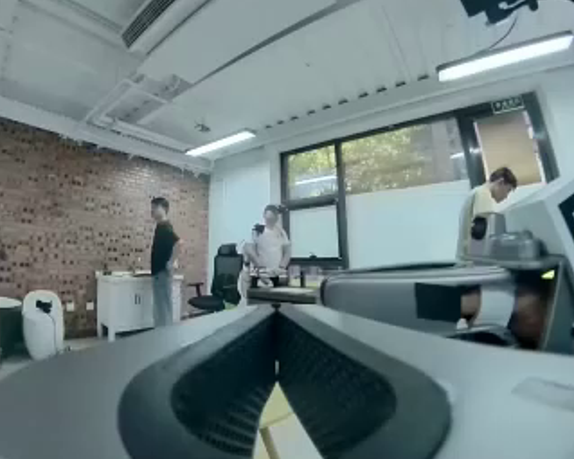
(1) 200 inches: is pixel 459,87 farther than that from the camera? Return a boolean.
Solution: false
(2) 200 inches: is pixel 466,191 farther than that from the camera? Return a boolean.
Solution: false
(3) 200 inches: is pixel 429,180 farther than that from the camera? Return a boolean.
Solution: false
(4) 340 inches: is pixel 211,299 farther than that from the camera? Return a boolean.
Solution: false
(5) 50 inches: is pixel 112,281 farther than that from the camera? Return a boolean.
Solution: true
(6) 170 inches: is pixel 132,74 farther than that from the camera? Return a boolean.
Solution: false
